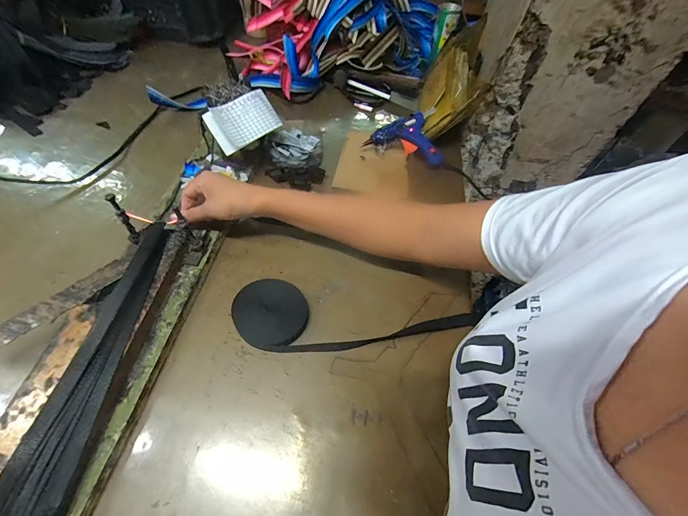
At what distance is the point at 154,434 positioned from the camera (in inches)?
12.42

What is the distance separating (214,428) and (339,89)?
70.3 cm

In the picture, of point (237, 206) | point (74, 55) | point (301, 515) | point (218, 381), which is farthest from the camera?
point (74, 55)

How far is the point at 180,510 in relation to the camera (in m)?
0.29

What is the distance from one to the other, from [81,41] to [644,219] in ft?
3.37

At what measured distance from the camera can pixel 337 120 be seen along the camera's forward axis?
0.64 metres

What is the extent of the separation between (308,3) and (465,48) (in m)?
0.40

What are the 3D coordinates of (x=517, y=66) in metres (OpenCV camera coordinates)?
(0.253, -0.279, 0.466)

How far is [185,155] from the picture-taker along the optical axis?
55.5 cm

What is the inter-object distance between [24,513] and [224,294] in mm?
243

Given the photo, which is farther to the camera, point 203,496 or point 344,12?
point 344,12

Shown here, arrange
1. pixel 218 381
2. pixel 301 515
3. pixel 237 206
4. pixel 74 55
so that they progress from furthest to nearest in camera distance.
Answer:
1. pixel 74 55
2. pixel 237 206
3. pixel 218 381
4. pixel 301 515

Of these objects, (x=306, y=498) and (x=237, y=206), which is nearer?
(x=306, y=498)

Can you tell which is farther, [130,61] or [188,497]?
[130,61]

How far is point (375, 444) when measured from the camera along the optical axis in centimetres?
32.7

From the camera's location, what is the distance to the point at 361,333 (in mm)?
396

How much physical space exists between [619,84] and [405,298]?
0.43 meters

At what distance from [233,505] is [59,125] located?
0.70 meters

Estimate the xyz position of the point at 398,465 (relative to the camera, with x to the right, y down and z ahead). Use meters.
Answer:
(0.054, 0.206, 0.318)

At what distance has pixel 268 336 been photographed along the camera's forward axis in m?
0.38

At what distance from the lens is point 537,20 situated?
0.42 metres

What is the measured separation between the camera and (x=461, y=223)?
341mm

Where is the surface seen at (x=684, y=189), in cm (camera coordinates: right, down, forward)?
(20.2, -4.1, 19.0)
